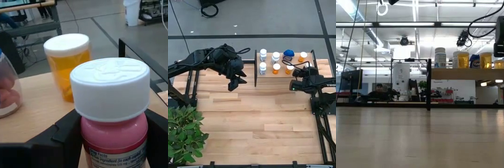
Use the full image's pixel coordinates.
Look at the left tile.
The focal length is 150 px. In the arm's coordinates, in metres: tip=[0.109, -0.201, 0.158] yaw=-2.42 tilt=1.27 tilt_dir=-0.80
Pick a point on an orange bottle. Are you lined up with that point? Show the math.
Orange bottle: pixel (67, 63)
Where the gripper would land if lowered straight down: (112, 111)
Error right in the image ≈ -0.037 m
Error up in the image ≈ 0.053 m
Image right, in the arm's axes = (cos(yaw), sin(yaw)) = (cos(-2.42), sin(-2.42)) = (-0.751, -0.661)
Image up, in the arm's axes = (-sin(yaw), cos(yaw)) = (0.661, -0.751)
Move = error right × image right + error up × image up = -0.037 × (-0.751, -0.661) + 0.053 × (0.661, -0.751) = (0.063, -0.015) m
New position = tip + move = (0.109, -0.201) + (0.063, -0.015) = (0.172, -0.216) m
Length of the move = √(0.063² + (-0.015)²) = 0.065 m
Lined up (within 0.02 m)? 0.065 ≥ 0.02, so no
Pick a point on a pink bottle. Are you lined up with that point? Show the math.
Pink bottle: pixel (112, 126)
Where the gripper would land if lowered straight down: (112, 111)
Error right in the image ≈ 0.000 m
Error up in the image ≈ -0.030 m
Image right, in the arm's axes = (cos(yaw), sin(yaw)) = (cos(-2.42), sin(-2.42)) = (-0.751, -0.661)
Image up, in the arm's axes = (-sin(yaw), cos(yaw)) = (0.661, -0.751)
Move = error right × image right + error up × image up = 0.000 × (-0.751, -0.661) + (-0.030) × (0.661, -0.751) = (-0.020, 0.023) m
New position = tip + move = (0.109, -0.201) + (-0.020, 0.023) = (0.089, -0.178) m
Length of the move = √((-0.020)² + 0.023²) = 0.030 m
Lined up (within 0.02 m)? 0.030 ≥ 0.02, so no
